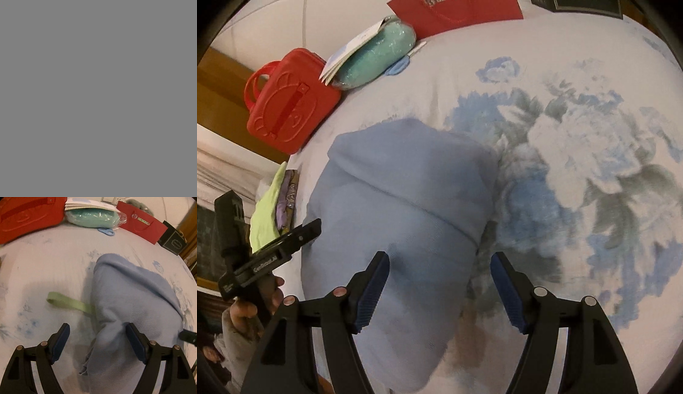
**Which one is closer up, point (x=438, y=206) or point (x=520, y=168)?**
point (x=438, y=206)

**distance from the floral bedsheet at (x=577, y=145) to point (x=557, y=160)?**
2.7 centimeters

**Estimate the distance between the camera and the floral bedsheet at (x=577, y=145).**
13.1 centimeters

**What depth does the camera see point (x=540, y=241) at?**
12.9 centimeters

**How far into the scene is point (x=434, y=337), counting from the camera?**
10.7 centimeters

**Point (x=557, y=160) or point (x=425, y=264): which one is farther away from the camera?**
point (x=557, y=160)

**Camera-to-point (x=577, y=92) range?**
13.9 centimeters

**Distance, point (x=577, y=92) to point (x=434, y=337)?**
27.3 centimeters

